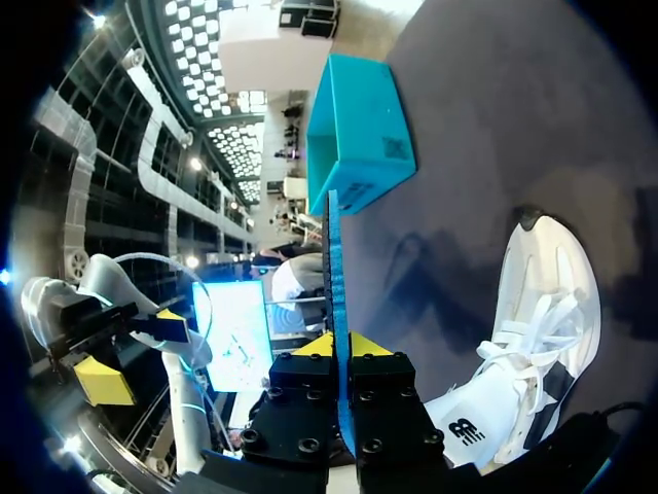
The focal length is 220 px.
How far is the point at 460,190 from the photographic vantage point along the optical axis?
25.6 centimetres

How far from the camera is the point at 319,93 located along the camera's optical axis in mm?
450

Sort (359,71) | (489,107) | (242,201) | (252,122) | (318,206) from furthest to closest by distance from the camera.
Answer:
(242,201) → (252,122) → (318,206) → (359,71) → (489,107)

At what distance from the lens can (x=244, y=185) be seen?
730.8 cm

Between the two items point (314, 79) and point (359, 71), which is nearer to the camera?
point (359, 71)

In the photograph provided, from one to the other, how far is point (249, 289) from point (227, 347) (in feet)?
1.85

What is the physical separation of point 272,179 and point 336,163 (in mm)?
7333

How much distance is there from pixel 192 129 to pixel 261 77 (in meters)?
3.66

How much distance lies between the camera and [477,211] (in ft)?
0.76

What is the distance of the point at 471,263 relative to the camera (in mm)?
248

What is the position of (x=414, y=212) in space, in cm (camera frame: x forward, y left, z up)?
(36.7, -12.7, 7.2)

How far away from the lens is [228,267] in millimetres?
6772

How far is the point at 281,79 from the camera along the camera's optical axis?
13.937 ft

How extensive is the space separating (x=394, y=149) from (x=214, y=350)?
1.97 meters

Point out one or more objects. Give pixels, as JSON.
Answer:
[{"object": "insole", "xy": [334, 270]}, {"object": "shoe", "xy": [538, 336]}]

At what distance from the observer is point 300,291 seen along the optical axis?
2.45 meters

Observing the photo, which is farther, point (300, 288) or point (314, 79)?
point (314, 79)

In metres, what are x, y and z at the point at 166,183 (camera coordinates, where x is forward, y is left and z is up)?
(4.573, 5.277, 2.057)
